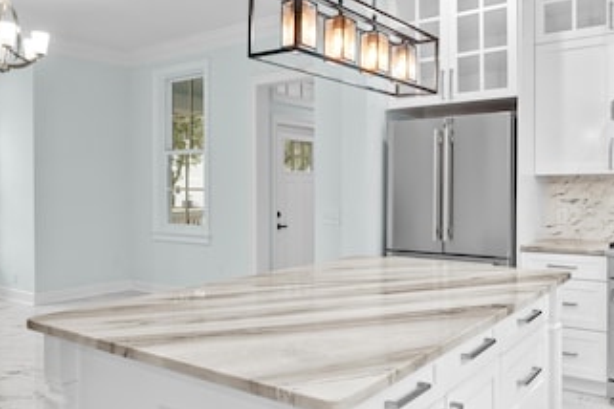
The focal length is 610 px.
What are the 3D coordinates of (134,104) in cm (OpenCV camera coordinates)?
(-205, -121, 752)

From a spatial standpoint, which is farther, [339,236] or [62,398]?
[339,236]

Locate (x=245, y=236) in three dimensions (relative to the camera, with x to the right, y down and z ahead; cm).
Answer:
(-62, 32, 644)

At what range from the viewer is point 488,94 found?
3.95 meters

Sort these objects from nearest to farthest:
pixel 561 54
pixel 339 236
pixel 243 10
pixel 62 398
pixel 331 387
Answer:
pixel 331 387
pixel 62 398
pixel 561 54
pixel 339 236
pixel 243 10

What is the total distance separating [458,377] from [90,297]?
6.27m

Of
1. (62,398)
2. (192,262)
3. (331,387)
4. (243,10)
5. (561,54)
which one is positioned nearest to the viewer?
(331,387)

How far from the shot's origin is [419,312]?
1.86m

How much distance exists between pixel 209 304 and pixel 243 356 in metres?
0.61

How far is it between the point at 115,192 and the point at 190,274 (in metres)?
1.43

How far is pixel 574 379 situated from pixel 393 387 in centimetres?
273

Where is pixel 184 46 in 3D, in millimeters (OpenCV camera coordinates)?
(-1342, -1757, 6886)

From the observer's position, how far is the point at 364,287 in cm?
230

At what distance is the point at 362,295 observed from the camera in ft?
7.03

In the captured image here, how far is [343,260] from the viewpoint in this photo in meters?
3.14

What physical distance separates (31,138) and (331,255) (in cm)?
377

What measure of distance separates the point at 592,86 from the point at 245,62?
12.0ft

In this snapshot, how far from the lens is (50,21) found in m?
6.22

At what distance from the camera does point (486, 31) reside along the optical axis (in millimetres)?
3972

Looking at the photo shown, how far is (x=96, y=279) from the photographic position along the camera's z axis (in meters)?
7.33

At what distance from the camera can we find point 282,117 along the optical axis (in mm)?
6720

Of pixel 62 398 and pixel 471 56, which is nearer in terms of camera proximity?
pixel 62 398

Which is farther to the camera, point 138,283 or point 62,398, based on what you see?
point 138,283
